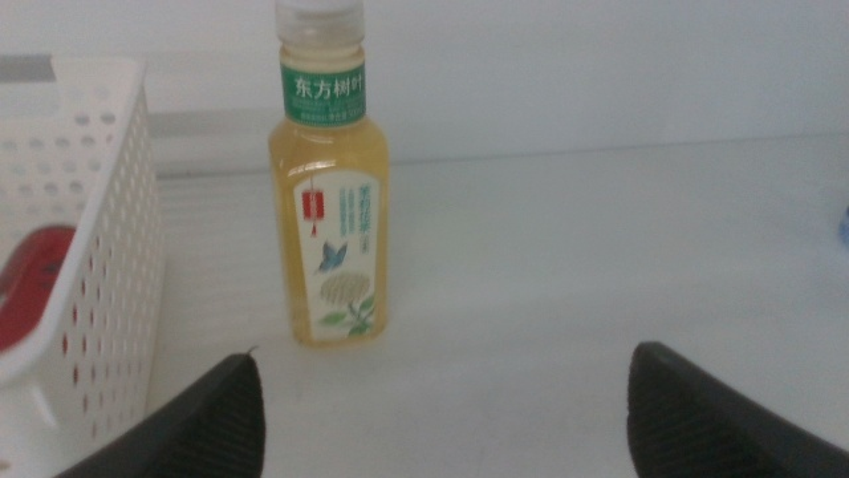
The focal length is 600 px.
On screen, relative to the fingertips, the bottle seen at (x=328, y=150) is higher.
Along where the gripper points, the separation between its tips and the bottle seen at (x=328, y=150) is 19 centimetres.
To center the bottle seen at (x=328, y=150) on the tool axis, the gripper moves 5 centimetres to the left and 0 centimetres up.
